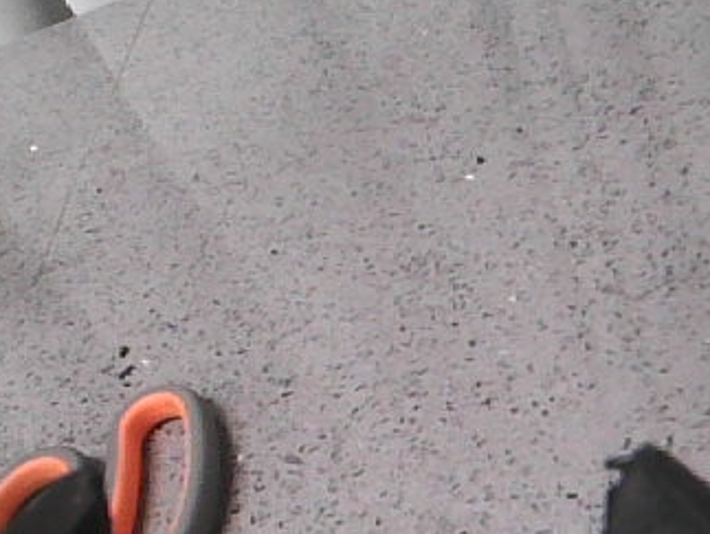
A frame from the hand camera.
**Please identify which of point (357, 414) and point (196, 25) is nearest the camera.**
Point (357, 414) is closer to the camera.

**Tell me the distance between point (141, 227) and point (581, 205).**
Looks like 178 millimeters.

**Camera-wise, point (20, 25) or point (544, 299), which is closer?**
Point (544, 299) sits closer.

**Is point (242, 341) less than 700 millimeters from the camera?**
yes

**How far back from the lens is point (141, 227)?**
It's 412 millimeters away.

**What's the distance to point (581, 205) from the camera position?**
Its depth is about 313 millimeters.

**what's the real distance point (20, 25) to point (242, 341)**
Just about 381 millimeters.

